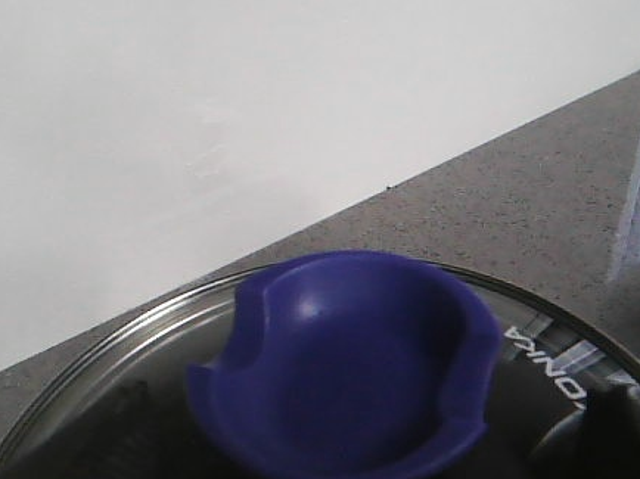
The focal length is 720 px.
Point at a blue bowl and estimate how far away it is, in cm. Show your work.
Pixel: (347, 386)
Edges: (225, 350), (486, 398)
Size in the image = √((486 - 225)² + (398 - 350)²) = 265 px
Actual size ≈ 5.2 cm
Depth = focal length × actual size / size in the image = 720 × 5.2 / 265 = 14.1 cm
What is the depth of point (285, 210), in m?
0.481
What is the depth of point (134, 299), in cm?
43.4
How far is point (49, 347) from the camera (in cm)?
41.0
